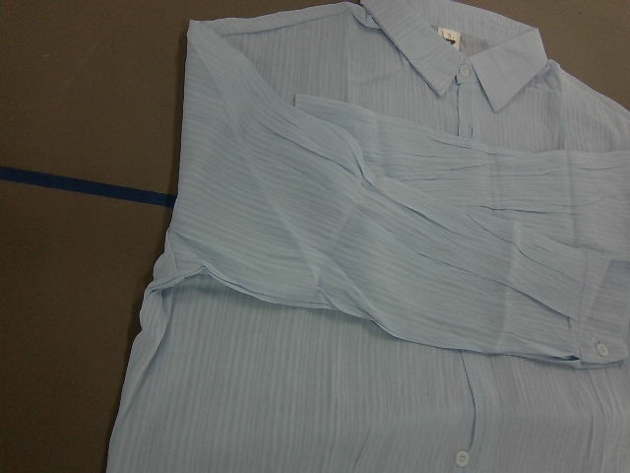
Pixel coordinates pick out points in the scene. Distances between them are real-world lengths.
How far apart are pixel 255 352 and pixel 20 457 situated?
0.16 m

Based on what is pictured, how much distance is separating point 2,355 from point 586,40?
0.66 metres

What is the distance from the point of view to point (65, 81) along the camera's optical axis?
1.147 ft

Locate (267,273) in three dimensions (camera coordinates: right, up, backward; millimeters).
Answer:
(-37, -26, -352)

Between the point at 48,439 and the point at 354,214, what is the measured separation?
0.27 meters

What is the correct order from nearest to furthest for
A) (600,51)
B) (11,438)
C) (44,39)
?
(11,438), (44,39), (600,51)

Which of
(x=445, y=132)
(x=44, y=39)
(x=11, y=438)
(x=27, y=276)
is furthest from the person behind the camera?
(x=445, y=132)

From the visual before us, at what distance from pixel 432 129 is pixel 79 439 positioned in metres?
0.38

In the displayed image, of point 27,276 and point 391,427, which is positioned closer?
point 27,276

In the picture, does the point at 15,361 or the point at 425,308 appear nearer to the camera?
the point at 15,361

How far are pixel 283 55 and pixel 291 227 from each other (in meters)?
0.16

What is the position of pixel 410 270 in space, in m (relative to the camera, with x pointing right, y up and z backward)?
(0.082, -0.027, -0.394)

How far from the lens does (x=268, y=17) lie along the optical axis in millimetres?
417

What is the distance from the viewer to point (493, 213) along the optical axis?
43.6cm

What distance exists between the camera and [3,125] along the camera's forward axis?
0.33 metres

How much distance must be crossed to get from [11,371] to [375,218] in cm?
28.8

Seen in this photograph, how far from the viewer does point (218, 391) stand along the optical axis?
1.069 ft

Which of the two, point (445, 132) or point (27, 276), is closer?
point (27, 276)

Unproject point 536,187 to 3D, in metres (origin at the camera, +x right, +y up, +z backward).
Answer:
(0.222, 0.052, -0.460)

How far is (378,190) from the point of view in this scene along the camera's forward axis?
404mm

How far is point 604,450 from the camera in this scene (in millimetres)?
407

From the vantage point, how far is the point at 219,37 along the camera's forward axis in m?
0.39

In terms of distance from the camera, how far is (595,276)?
1.484 ft
